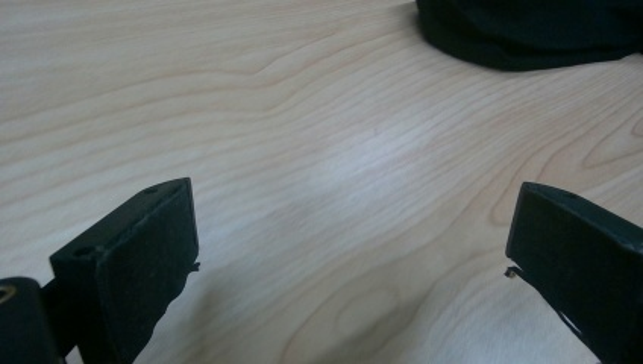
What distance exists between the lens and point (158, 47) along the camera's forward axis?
0.536 feet

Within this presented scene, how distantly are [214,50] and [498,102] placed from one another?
0.152 meters

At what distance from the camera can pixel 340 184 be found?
134mm

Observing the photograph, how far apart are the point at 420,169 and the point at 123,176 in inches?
4.71

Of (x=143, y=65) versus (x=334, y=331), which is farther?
(x=143, y=65)

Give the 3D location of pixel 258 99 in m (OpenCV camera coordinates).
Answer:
(-0.029, -0.039, 0.154)

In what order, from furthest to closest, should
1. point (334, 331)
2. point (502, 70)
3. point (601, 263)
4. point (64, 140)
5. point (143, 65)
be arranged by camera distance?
point (502, 70)
point (143, 65)
point (64, 140)
point (334, 331)
point (601, 263)

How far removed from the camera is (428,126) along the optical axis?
15.9 cm

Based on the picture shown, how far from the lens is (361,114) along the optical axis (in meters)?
0.157

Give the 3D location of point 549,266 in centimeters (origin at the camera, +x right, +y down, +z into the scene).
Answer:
(5.3, 2.0, 7.7)

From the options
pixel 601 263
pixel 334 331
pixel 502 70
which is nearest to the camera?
pixel 601 263

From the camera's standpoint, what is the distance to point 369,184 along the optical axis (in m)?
0.136

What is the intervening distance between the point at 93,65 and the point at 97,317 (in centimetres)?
13.9

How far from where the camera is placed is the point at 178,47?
0.165 metres

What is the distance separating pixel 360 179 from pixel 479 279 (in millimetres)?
58

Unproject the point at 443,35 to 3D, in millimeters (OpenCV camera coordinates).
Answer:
(72, -87, 195)

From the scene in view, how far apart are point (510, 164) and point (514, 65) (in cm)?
7.6

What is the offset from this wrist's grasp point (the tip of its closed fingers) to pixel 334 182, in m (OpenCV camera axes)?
(-0.004, -0.007, 0.020)

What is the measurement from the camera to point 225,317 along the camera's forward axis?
101 millimetres

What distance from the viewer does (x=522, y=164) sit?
6.07 inches

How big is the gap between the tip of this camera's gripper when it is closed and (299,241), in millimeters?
23

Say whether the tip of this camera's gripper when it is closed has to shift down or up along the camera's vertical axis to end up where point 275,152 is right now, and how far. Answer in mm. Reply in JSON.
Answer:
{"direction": "up", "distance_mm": 20}

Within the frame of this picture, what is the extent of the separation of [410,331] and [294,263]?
4.4cm

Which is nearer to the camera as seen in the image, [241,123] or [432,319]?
[432,319]

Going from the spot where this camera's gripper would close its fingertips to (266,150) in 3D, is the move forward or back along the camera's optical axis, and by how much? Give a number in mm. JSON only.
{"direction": "forward", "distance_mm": 24}

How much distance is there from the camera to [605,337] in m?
0.064

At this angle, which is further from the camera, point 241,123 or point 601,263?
point 241,123
